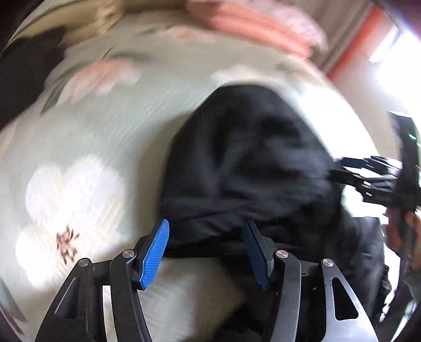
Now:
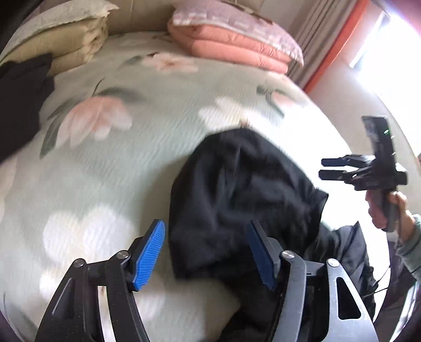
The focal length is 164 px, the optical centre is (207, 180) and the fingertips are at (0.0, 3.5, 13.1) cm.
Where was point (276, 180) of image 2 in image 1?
[292, 150]
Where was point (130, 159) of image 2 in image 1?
[130, 110]
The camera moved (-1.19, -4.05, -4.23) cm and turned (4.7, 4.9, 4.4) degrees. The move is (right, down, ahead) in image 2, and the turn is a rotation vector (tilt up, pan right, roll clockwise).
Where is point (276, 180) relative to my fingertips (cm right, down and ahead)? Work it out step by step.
Match in image 1: (292, 150)
Lens distortion: too large to triangulate
Depth: about 23.1 cm
Right of the camera: about 10.5 cm
Down from the camera: about 0.1 cm
Offset = (right, down, depth) - fingertips = (10.5, 0.1, 23.1) - (0.0, 3.5, 13.1) = (10.5, -3.4, 10.0) cm
Between the fingers? no
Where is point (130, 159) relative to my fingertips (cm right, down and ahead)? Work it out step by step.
Match in image 1: (130, 110)
Lens distortion: too large to triangulate
Depth: about 24.2 cm
Right of the camera: about -12.4 cm
Down from the camera: about -3.4 cm
Offset = (right, down, depth) - fingertips = (-12.4, -3.4, 24.2) - (0.0, 3.5, 13.1) = (-12.4, -6.9, 11.1) cm
Between the fingers? no
